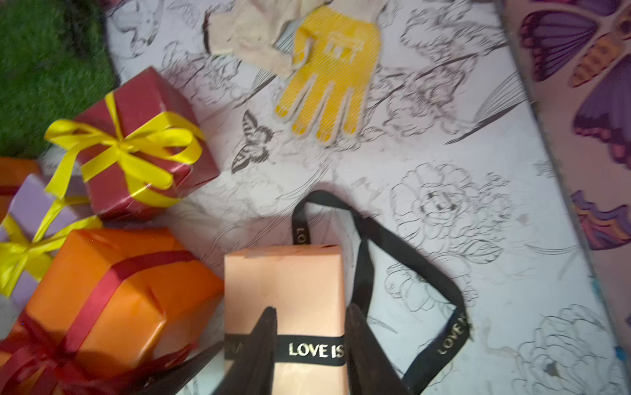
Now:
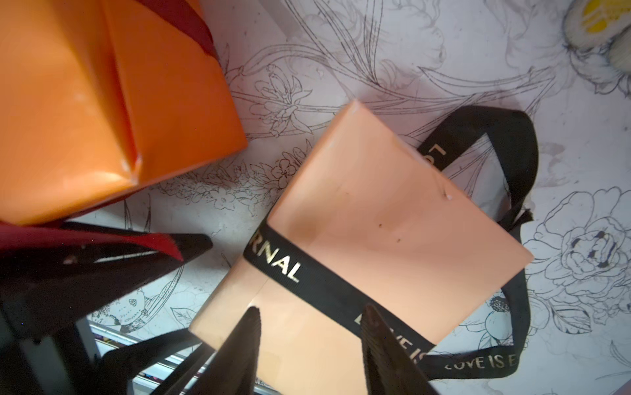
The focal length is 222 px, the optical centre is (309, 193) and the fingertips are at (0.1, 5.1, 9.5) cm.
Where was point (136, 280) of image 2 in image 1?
[177, 386]
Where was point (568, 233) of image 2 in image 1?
[413, 208]
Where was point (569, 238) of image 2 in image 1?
[417, 209]
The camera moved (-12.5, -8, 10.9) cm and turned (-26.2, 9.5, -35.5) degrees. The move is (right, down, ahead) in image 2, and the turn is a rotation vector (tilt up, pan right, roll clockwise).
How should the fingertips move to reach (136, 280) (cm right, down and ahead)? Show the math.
Match in image 1: (177, 386)
Lens distortion: small, but non-square pixels can throw off triangulation
Depth by eye ≈ 10.5 cm
Right of the camera ≈ -8.2 cm
Down from the camera ≈ 3.9 cm
From the fingertips = (right, down, depth) - fingertips = (-8.2, 3.9, 10.5) - (0.1, 5.1, 9.5) = (-8.3, -1.2, 1.0) cm
Would closing now pinch that exact spot? no
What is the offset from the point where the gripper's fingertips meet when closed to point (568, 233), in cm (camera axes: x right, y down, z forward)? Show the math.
Match in image 1: (413, 208)
Lens distortion: small
Corrected for the turn = (413, 208) rotated by (26.2, -9.5, 35.5) degrees = (377, 157)
Shift in x = 377 - 568 = -191 px
Pixels from centre = 377 - 309 = 68 px
Depth = (focal length * move right - pixels from centre * move ahead) / shift = (222 * (-12.5) - 68 * 10.9) / (-191) = (-2775 - 741.2) / (-191) = -3516.2 / (-191) = 18.4 cm
Right of the camera ≈ 21.6 cm
Down from the camera ≈ 3.2 cm
From the fingertips = (right, down, depth) - fingertips = (21.6, 3.2, 18.4) - (0.1, 5.1, 9.5) = (21.5, -1.9, 8.9) cm
Would closing now pinch that exact spot? no
